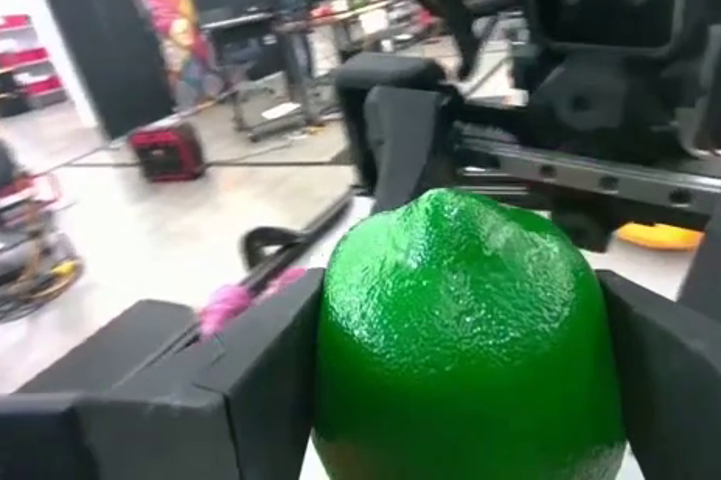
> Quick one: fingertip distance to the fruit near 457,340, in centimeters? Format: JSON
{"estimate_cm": 3.3}
